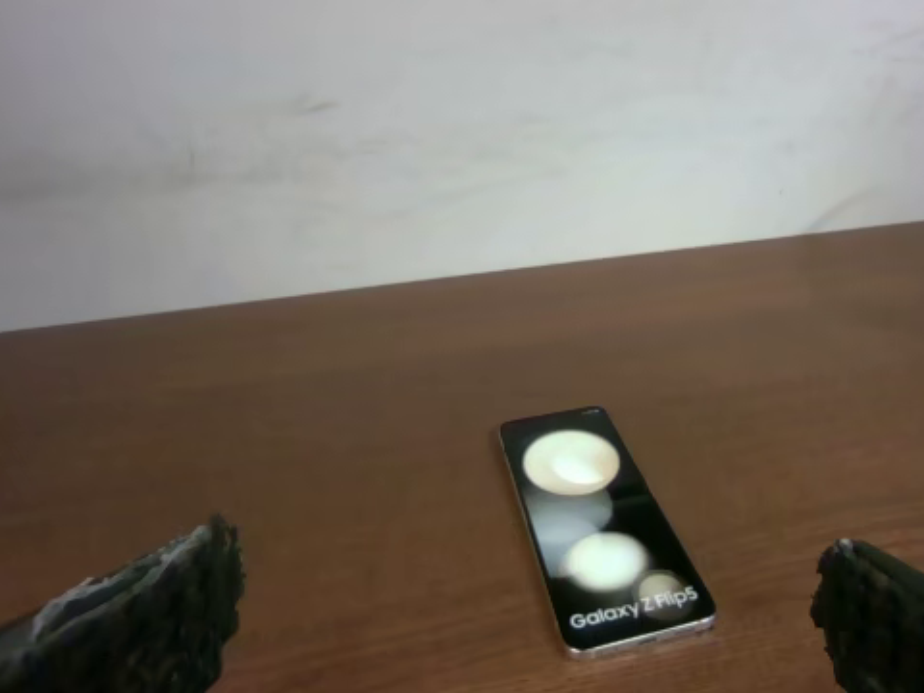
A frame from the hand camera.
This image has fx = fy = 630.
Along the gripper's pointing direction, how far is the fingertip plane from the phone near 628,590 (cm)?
13.9cm
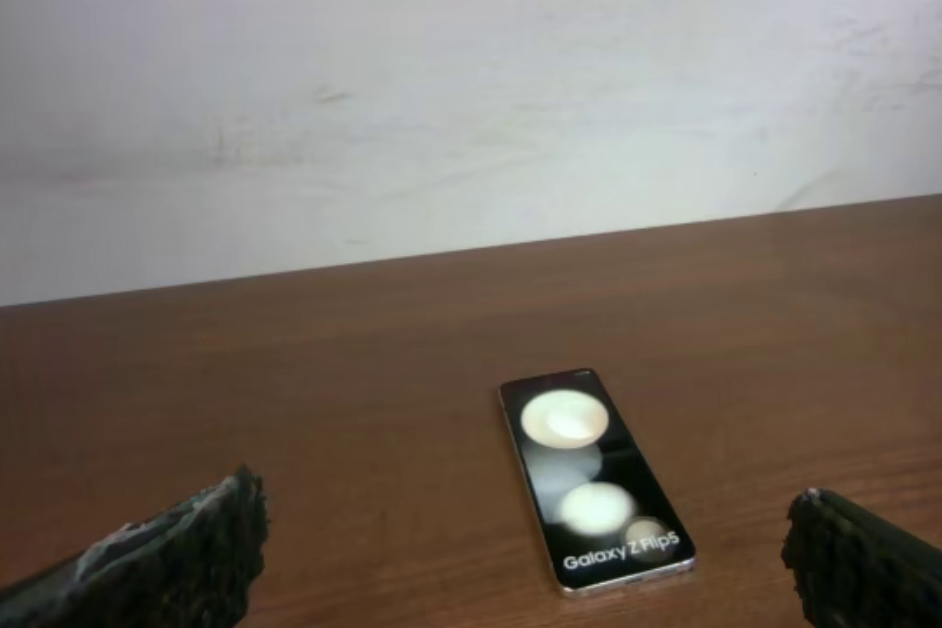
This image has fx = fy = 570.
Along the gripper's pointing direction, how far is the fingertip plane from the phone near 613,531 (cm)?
14.1cm
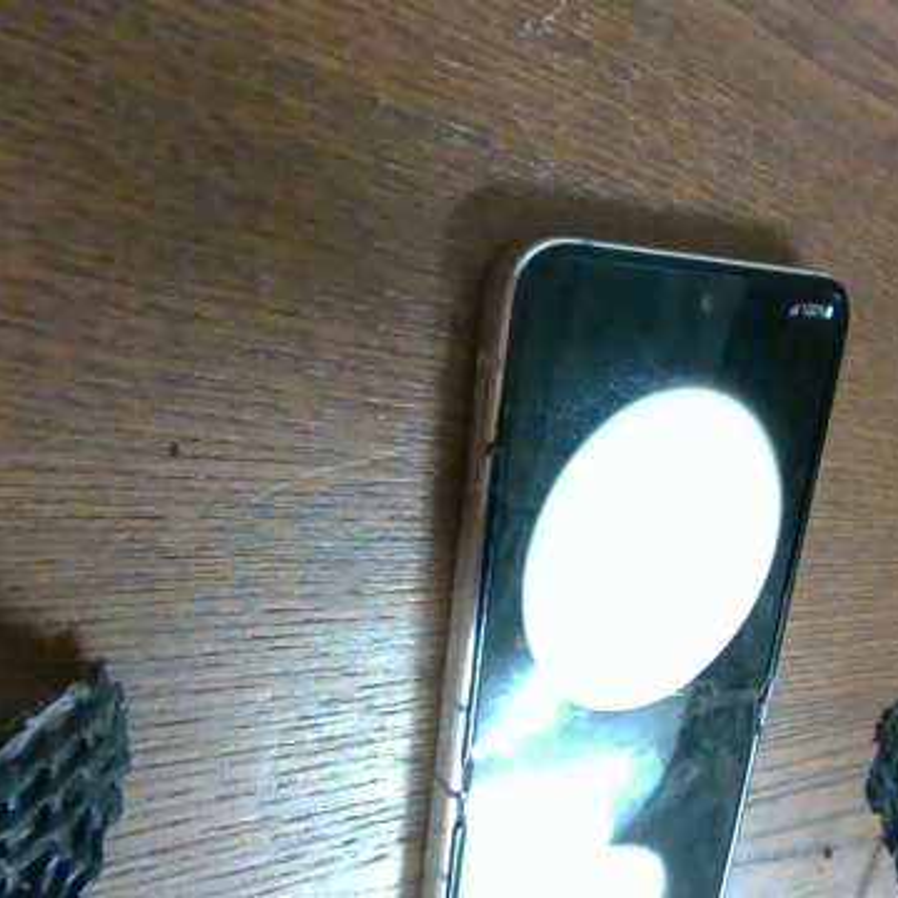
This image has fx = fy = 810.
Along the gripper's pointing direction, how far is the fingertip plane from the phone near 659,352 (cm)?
4.6cm
